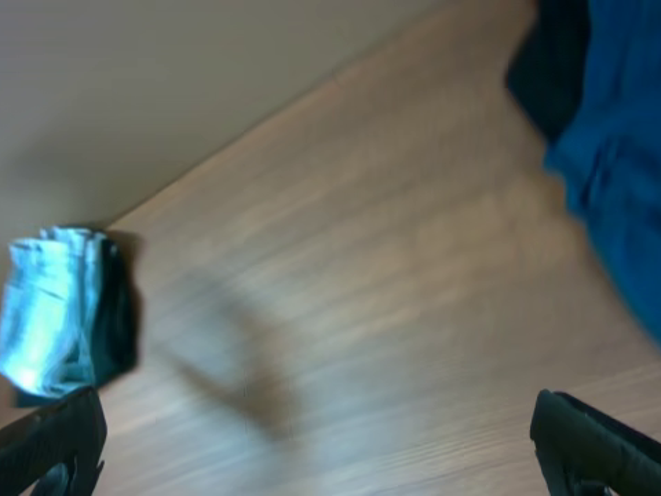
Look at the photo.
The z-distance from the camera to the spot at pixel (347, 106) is 25.0 in.
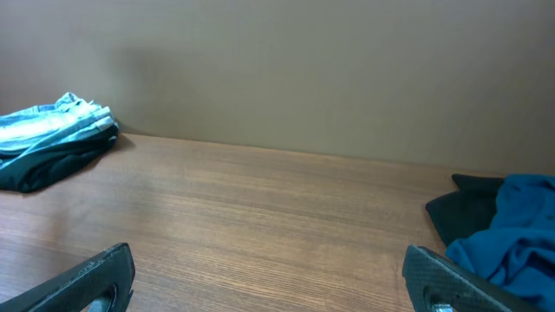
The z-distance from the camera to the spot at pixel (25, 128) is 23.1 in.
